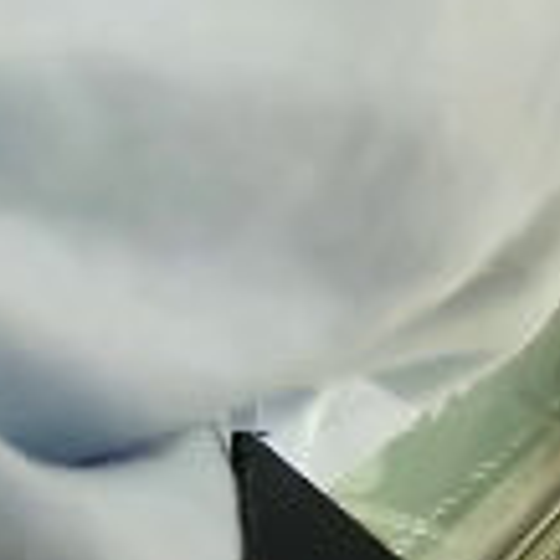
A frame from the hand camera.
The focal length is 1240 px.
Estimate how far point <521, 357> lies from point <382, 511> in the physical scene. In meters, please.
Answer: about 0.107 m
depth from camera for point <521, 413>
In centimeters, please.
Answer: about 54.1 cm
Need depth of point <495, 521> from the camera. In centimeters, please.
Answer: about 56.9 cm
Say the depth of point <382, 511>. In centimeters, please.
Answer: about 44.6 cm
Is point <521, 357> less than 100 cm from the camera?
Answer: yes
